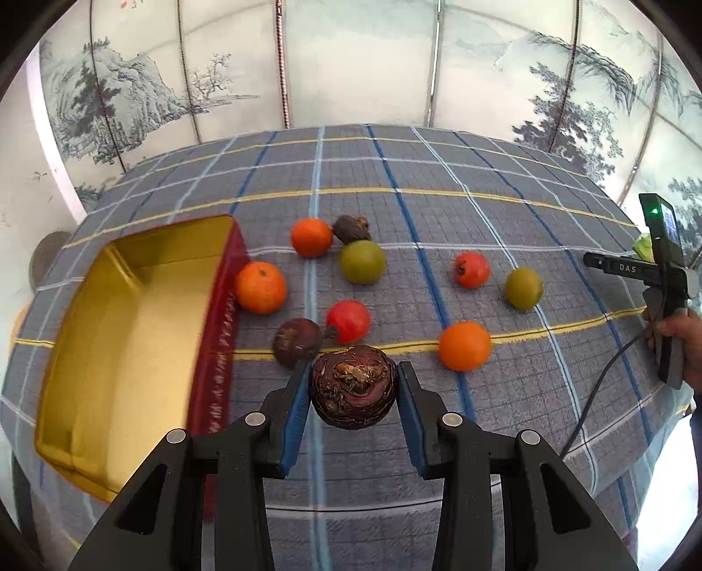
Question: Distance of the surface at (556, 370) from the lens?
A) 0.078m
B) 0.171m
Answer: B

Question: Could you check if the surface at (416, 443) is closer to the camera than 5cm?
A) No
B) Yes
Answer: A

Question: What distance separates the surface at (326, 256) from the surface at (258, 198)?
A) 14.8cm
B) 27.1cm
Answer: A

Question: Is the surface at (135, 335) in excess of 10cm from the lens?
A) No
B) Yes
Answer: B

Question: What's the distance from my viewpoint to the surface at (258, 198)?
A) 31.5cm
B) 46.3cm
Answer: A

